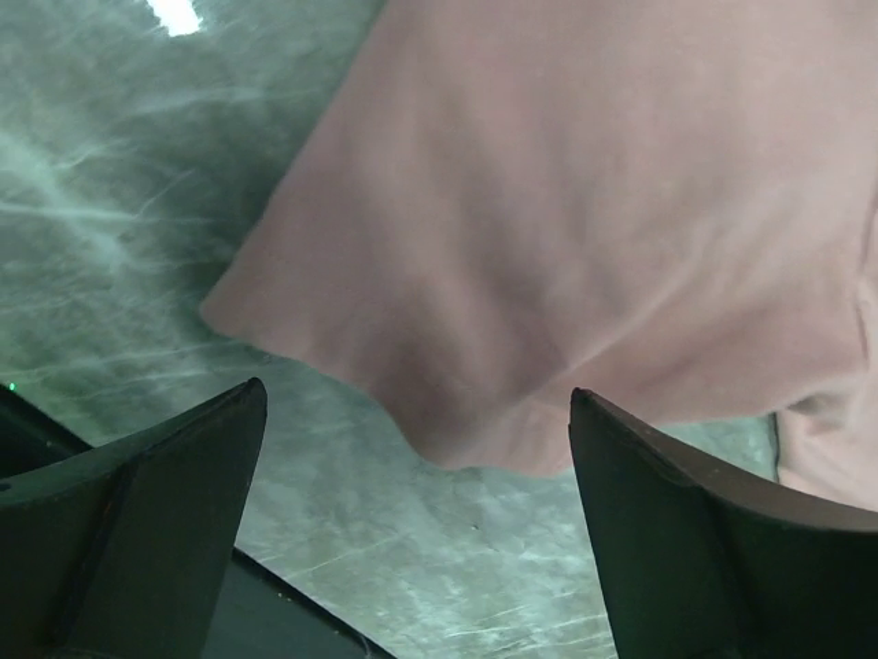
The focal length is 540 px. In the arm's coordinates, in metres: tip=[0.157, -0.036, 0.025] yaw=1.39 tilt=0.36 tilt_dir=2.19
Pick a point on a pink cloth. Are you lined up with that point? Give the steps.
Pink cloth: at (543, 198)
Where the gripper would land: (402, 356)
Offset right in the picture: about 0.040 m
Offset up in the picture: about 0.048 m
Picture right, in the arm's axes = (cos(yaw), sin(yaw)) = (cos(1.39), sin(1.39)) = (0.180, 0.984)
Picture up, in the arm's axes = (-sin(yaw), cos(yaw)) = (-0.984, 0.180)
Move = offset right * picture right + offset up * picture up = 0.040 * (0.180, 0.984) + 0.048 * (-0.984, 0.180) = (-0.040, 0.048) m
Goal = tip + move = (0.157, -0.036) + (-0.040, 0.048) = (0.117, 0.012) m
Distance to move = sqrt((-0.040)^2 + 0.048^2) = 0.062 m
Lined up (within 0.02 m)? 0.062 >= 0.02, so no
